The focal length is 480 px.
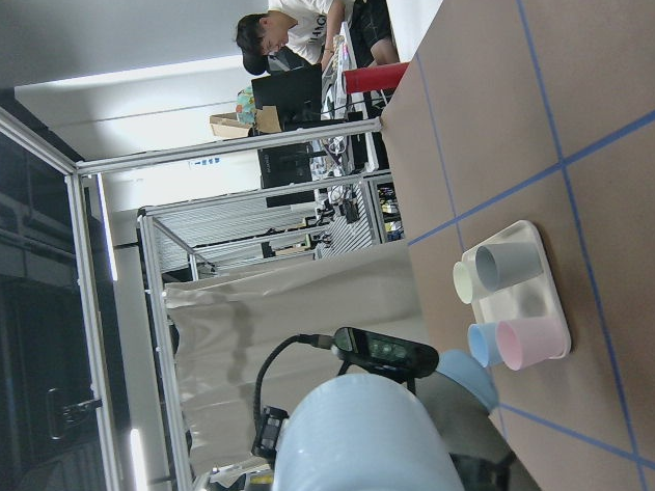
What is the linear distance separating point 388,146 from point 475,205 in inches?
22.37

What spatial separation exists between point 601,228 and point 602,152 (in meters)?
0.10

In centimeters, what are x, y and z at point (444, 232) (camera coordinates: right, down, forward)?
(27.8, -3.2, 113.6)

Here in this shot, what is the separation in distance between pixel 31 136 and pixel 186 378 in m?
1.09

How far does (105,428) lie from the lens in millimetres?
1272

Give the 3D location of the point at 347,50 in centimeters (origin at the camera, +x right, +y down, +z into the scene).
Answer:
(8.8, -86.9, 213.2)

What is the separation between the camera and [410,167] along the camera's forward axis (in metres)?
1.29

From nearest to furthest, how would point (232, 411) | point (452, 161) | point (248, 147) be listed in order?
point (452, 161)
point (248, 147)
point (232, 411)

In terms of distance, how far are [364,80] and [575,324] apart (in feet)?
2.96

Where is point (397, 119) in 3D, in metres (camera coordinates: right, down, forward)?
(0.194, -0.351, 1.336)

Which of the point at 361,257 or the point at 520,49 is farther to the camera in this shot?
the point at 361,257

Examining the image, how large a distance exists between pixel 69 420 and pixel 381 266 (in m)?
1.22

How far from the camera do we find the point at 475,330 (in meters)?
0.85

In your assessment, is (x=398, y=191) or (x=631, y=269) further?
(x=398, y=191)

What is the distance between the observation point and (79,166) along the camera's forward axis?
1359 mm

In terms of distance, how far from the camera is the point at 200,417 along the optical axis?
74.11 inches

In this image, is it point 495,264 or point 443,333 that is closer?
point 495,264

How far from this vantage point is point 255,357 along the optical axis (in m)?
1.92

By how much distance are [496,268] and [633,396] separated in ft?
0.83

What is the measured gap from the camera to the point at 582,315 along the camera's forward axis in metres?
0.68

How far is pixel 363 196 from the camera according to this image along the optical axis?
2098 mm

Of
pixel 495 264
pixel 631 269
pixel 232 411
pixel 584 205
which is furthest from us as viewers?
pixel 232 411

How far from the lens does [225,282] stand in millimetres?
1942
